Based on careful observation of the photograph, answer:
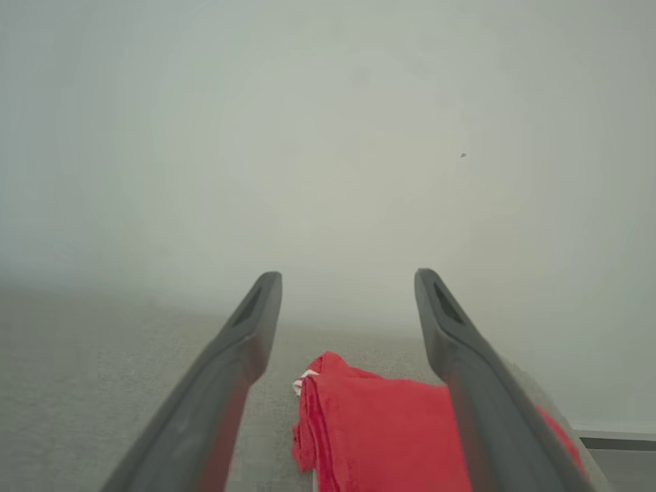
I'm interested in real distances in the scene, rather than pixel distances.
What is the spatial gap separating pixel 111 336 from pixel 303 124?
29.8 centimetres

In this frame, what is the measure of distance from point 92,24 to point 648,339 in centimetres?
88.5

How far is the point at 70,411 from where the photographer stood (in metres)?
0.233

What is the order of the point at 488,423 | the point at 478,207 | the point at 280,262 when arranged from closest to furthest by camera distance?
the point at 488,423 < the point at 478,207 < the point at 280,262

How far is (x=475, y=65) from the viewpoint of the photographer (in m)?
0.380

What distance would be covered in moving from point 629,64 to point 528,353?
1.374ft

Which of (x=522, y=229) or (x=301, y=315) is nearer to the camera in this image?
(x=522, y=229)

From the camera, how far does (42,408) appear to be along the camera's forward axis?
9.11 inches

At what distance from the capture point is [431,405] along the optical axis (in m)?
0.237

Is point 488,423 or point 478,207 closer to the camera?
point 488,423

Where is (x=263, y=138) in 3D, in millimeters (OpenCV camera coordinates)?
(-75, -129, 423)

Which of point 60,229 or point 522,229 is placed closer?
point 522,229

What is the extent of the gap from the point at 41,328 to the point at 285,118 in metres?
0.320

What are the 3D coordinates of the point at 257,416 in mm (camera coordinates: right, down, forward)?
(-53, 130, 251)

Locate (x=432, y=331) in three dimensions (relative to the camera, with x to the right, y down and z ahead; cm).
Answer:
(2.8, 2.3, 8.5)

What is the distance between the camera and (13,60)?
0.414 metres

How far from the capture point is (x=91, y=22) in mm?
394

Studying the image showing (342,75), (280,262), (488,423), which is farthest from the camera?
(280,262)

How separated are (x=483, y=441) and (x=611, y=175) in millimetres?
510

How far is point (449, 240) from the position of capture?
1.477ft

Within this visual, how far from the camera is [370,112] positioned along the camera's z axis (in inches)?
15.90

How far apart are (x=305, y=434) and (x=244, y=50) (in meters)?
0.390

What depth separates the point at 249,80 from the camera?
40.3cm
